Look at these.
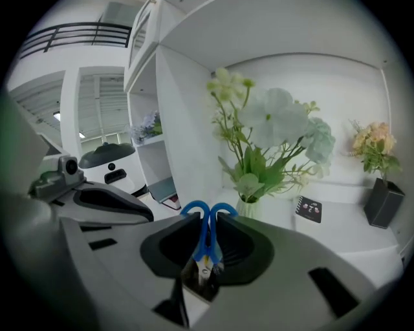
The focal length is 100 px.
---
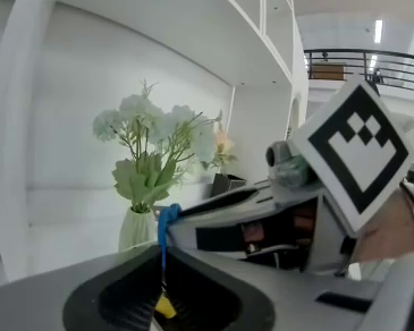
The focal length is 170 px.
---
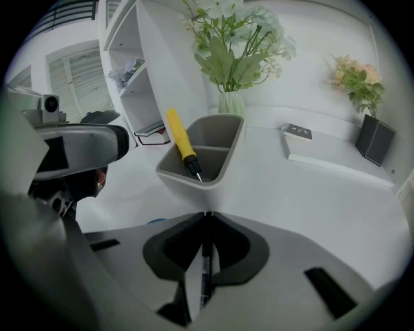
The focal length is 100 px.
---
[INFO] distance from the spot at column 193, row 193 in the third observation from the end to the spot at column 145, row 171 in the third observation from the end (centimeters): 27.7
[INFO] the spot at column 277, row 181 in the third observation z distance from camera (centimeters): 13.9
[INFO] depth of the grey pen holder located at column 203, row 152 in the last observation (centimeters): 13.2
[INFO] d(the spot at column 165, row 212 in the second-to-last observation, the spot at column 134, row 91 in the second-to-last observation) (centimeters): 37.1
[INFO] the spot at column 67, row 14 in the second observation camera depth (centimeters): 21.3
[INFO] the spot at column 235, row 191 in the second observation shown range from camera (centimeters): 18.0
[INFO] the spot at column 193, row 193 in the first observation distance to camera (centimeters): 29.0
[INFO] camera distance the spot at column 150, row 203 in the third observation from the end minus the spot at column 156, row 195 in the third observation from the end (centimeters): 6.8
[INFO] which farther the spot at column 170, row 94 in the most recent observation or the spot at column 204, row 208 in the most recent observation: spot at column 170, row 94 in the most recent observation
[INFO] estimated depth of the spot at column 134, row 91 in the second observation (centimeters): 39.4
